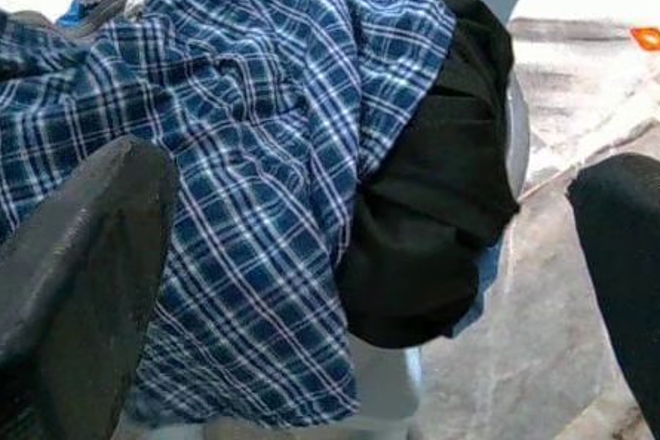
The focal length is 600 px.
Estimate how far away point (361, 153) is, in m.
0.29
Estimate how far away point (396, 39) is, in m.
0.32
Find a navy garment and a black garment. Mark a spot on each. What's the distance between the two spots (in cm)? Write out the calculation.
Navy garment: at (278, 65), depth ~ 33.1 cm
Black garment: at (436, 206), depth ~ 27.5 cm
Difference in the image plane ~ 10.5 cm
Depth difference = 33.1 - 27.5 = 5.6 cm
Total distance = sqrt(difference in the image plane**2 + depth difference**2) = sqrt(10.5**2 + 5.6**2) = 11.9 cm
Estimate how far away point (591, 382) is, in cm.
84.8
